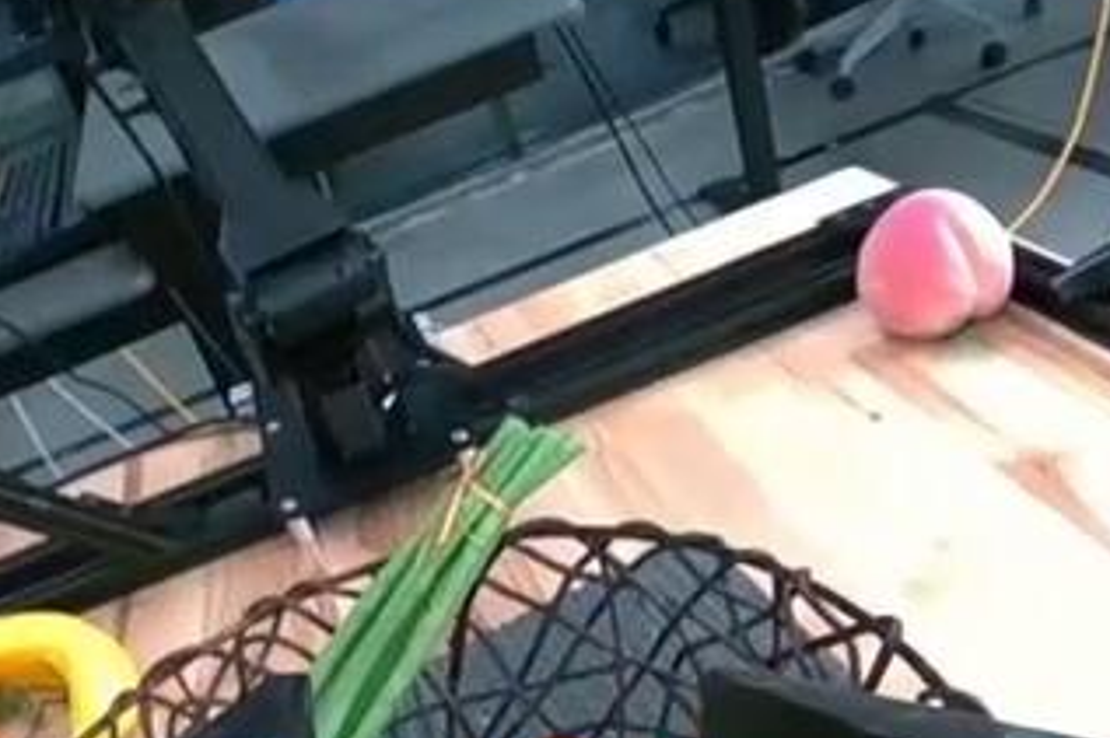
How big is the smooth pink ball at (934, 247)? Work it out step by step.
True size ~ 7.8 cm
Opposite edges: (934, 190), (934, 337)
Size in pixels = 337 - 190 = 147 px
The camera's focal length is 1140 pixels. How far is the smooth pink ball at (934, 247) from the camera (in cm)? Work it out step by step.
Distance = focal length * true size / size in pixels = 1140 * 7.8 / 147 = 60.5 cm
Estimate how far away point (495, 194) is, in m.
3.580
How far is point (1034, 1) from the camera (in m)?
3.327
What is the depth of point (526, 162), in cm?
367.1
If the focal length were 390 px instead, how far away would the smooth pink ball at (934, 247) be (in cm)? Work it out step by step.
Distance = focal length * true size / size in pixels = 390 * 7.8 / 147 = 20.7 cm
